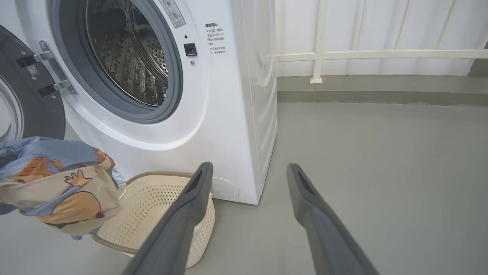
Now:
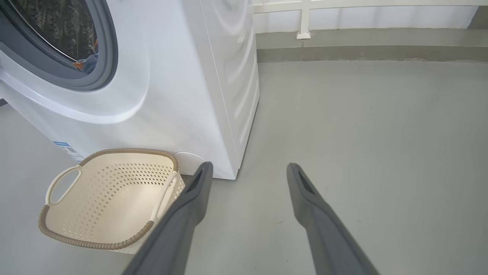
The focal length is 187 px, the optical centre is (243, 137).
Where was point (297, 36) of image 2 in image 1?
[310, 81]
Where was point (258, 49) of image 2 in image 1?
[278, 92]
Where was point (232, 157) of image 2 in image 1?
[257, 183]
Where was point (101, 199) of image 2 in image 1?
[137, 216]
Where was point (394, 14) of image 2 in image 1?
[397, 64]
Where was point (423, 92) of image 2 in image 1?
[428, 133]
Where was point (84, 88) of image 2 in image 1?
[146, 121]
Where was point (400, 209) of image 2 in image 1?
[410, 238]
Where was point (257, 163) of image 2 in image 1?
[278, 191]
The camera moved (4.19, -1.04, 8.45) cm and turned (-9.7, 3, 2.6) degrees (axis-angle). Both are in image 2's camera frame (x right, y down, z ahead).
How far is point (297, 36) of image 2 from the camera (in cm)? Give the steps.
Match in image 1: (310, 81)
Lens distortion: small
Corrected for the turn = (310, 81) rotated by (9.7, -3, -2.6) degrees = (300, 43)
Disparity in y = 43 − 36 = 7 px, too small to triangulate
Depth ≈ 87.9 cm
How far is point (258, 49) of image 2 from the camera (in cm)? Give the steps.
Match in image 1: (278, 92)
Lens distortion: small
Corrected for the turn = (278, 92) rotated by (9.7, -3, -2.6) degrees = (267, 56)
Disparity in x = 267 − 258 = 9 px, too small to triangulate
Depth ≈ 87.2 cm
